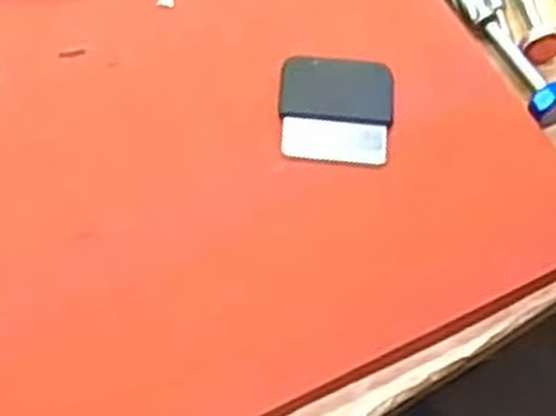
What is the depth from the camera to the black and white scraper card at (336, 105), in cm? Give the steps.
Edge pixels: (278, 111), (393, 111)
True size across the line of sight ≈ 4.1 cm
Size in pixels = 393 - 278 = 115 px
Focal length ≈ 990 px
Distance = focal length · true size / size in pixels = 990 · 4.1 / 115 = 35.3 cm
